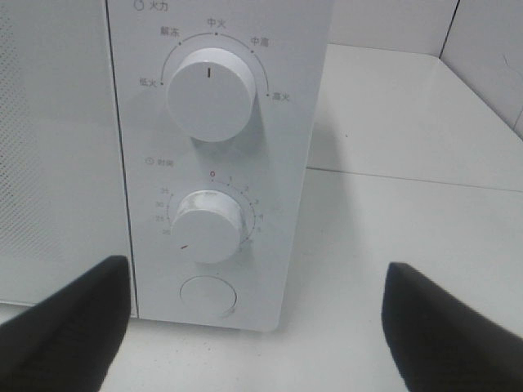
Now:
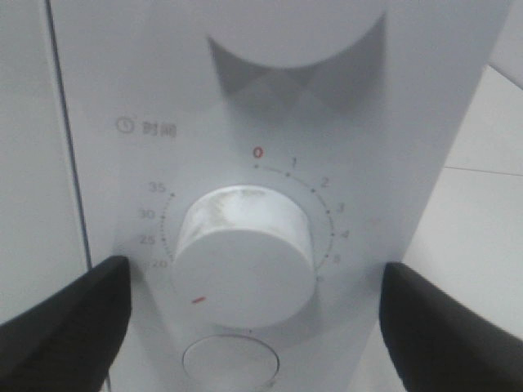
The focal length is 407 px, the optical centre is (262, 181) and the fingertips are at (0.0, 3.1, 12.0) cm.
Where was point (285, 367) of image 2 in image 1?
[240, 299]
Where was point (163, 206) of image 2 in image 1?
[167, 200]
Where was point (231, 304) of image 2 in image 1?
[200, 249]
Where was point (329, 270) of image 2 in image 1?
[256, 236]
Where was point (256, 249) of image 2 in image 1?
[209, 220]
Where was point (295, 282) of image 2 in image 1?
[230, 237]
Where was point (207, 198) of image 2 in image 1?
[189, 196]
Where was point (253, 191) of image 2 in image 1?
[211, 193]
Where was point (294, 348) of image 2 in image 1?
[244, 286]
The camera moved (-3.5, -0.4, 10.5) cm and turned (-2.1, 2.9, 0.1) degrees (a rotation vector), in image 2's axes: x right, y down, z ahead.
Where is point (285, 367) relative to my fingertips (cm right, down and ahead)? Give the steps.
Same point in image 1: (240, 299)
Lens distortion: small
Corrected for the turn = (240, 299) rotated by (2.1, -2.9, -0.1) degrees = (220, 283)
Parallax in y = 283 − 367 = -84 px
Pixels from centre = 283 − 181 = 102 px
Depth = (focal length × move down − pixels from centre × move ahead) / parallax = (407 × (-0.4) − 102 × 10.5) / (-84) = (-162.8 − 1071) / (-84) = -1233.8 / (-84) = 14.7 cm
Right of the camera = (x − centre x) × depth / focal length = (285 − 262) × 14.7 / 407 = 0.8 cm
Down from the camera = (y − centre y) × depth / focal length = (367 − 181) × 14.7 / 407 = 6.7 cm
From the fingertips = (right, down, depth) − fingertips = (0.8, 6.7, 14.7) − (0.0, 3.1, 12.0) = (0.8, 3.6, 2.7) cm
Between the fingers? no
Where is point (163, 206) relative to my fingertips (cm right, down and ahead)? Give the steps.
Same point in image 1: (167, 200)
Lens distortion: small, but the parallax is too slight for a reliable depth
Depth ≈ 10.8 cm
Right of the camera = (x − centre x) × depth / focal length = (163 − 262) × 10.8 / 407 = -2.6 cm
Down from the camera = (y − centre y) × depth / focal length = (206 − 181) × 10.8 / 407 = 0.7 cm
From the fingertips = (right, down, depth) − fingertips = (-2.6, 0.7, 10.8) − (0.0, 3.1, 12.0) = (-2.6, -2.4, -1.2) cm
Between the fingers? no
